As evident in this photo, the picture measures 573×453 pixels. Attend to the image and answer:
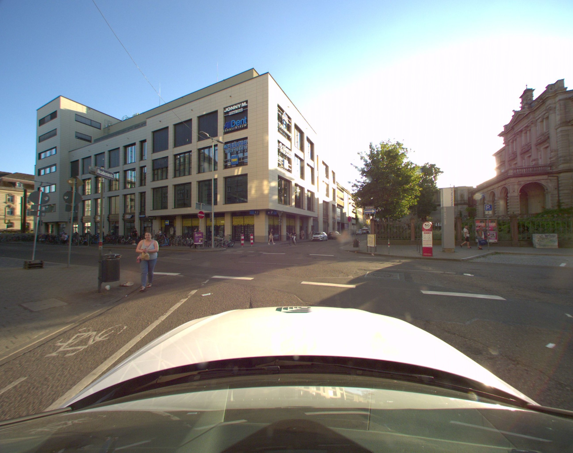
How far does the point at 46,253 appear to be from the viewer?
57.4ft

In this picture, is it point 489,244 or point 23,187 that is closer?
point 489,244

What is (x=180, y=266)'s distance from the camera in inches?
388

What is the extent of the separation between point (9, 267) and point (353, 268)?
16214 millimetres

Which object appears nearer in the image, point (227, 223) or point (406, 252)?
point (406, 252)

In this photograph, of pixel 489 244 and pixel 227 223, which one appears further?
pixel 227 223

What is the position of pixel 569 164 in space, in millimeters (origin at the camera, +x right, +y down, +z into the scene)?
(32051, -6845, 24612)

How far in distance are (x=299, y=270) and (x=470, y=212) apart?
53.9 meters

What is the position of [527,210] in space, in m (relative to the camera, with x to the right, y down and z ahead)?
(34.64, -2.05, 31.39)

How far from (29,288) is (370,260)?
13.1 m

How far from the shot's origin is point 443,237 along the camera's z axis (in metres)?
14.8

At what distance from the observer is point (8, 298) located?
4968mm

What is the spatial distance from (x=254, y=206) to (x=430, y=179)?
51.5m

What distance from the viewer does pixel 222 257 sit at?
1287 cm

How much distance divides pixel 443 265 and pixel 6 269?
19957 mm

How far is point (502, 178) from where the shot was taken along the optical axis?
96.8 feet

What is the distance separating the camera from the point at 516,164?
33.9 m

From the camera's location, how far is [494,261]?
39.1 feet

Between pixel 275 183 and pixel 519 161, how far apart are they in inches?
1467

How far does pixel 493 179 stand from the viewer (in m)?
31.7

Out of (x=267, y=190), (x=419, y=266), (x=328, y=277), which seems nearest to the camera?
(x=328, y=277)

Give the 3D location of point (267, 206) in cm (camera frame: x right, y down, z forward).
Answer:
(-252, -204, 2385)

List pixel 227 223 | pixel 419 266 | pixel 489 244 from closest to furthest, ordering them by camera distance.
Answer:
pixel 419 266
pixel 489 244
pixel 227 223
